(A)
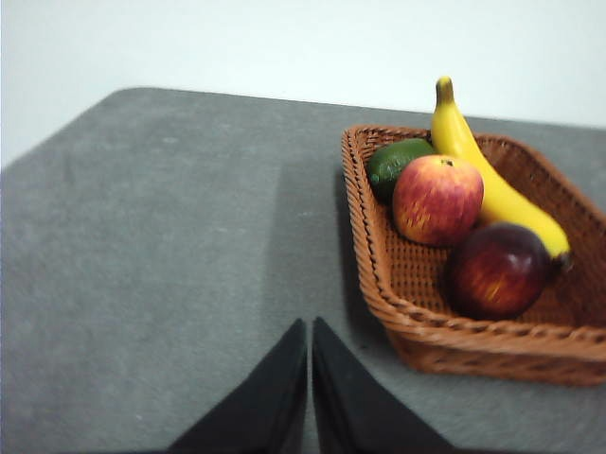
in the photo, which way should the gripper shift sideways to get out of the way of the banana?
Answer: left
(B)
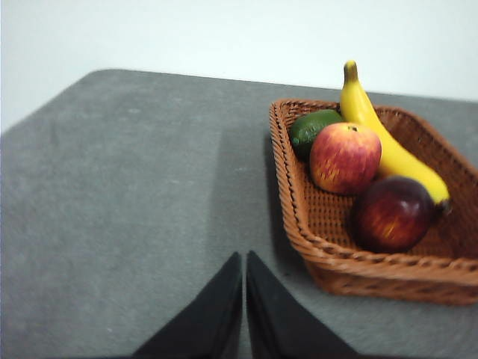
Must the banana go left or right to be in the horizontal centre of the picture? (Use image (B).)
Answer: left
